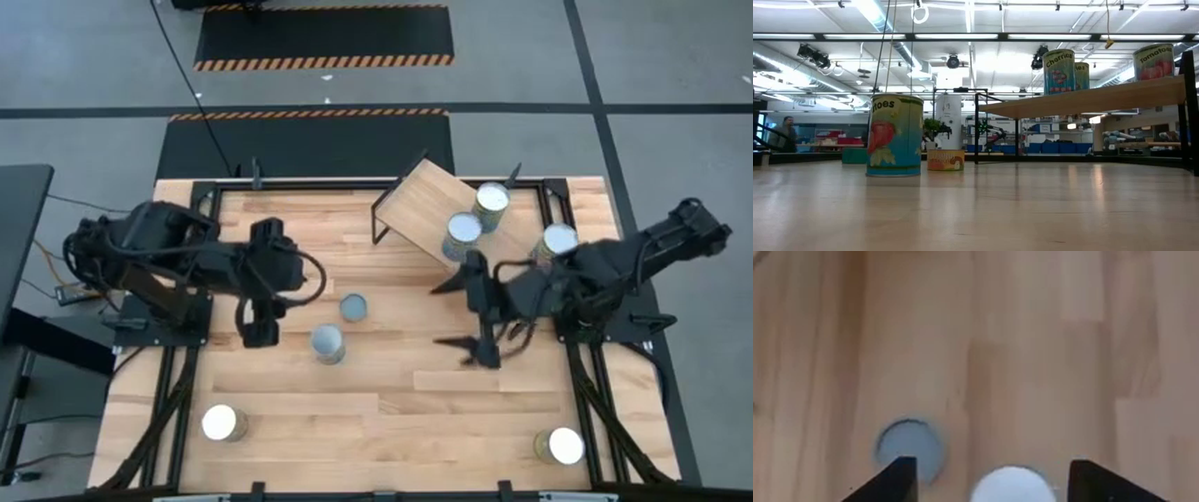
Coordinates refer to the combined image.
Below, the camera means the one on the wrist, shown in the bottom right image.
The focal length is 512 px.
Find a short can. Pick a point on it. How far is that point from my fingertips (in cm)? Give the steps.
Where the fingertips would meet: pixel (1004, 489), depth ≈ 11.0 cm
Short can: pixel (910, 445), depth ≈ 46.6 cm
Forward = object depth − fingertip depth = 46.6 − 11.0 = 35.6 cm
Right of the fingertips ≈ -5.3 cm
Down from the fingertips ≈ 2.2 cm
Distance = √(forward² + right² + down²) = √(35.6² + (-5.3)² + 2.2²) = 36.1 cm
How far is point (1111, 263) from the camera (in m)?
0.52
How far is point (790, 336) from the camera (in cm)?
53.8
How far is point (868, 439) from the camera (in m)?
0.50
